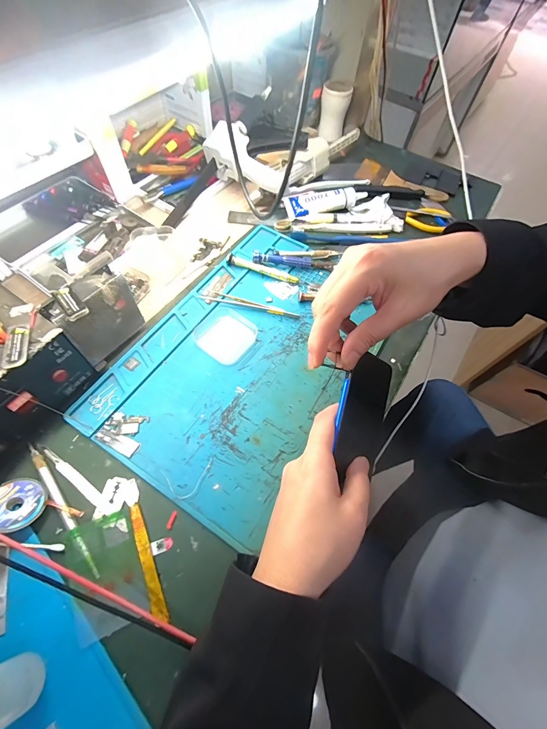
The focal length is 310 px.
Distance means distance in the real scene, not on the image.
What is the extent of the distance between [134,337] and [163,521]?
21.2 cm

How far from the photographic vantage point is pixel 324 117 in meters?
0.598

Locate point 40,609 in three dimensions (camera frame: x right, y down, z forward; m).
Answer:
(-0.184, 0.194, 0.246)

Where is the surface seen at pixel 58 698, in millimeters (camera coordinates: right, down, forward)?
(-154, 240, 224)

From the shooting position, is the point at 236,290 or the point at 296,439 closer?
the point at 296,439

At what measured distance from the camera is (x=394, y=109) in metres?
1.042

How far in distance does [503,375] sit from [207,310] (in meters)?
1.085

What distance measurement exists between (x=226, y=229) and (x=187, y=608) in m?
0.468

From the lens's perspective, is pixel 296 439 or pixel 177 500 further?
pixel 296 439

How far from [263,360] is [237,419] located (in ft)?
0.259

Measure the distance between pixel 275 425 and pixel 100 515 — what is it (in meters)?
0.181

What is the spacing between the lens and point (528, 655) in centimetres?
19.4

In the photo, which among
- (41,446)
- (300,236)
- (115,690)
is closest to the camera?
(115,690)

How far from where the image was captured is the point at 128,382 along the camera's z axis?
0.345 metres

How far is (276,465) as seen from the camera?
31.3 cm

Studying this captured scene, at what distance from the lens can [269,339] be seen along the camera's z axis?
386 millimetres

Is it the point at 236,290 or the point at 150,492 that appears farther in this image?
the point at 236,290

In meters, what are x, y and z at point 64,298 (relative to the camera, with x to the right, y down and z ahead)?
(-0.192, -0.060, 0.287)

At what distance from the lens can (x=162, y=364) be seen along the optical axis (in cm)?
36.1

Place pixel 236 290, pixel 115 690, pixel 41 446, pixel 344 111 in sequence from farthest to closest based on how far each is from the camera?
pixel 344 111
pixel 236 290
pixel 41 446
pixel 115 690

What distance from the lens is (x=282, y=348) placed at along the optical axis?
14.99 inches

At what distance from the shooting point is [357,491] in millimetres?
238

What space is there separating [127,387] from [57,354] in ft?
0.247
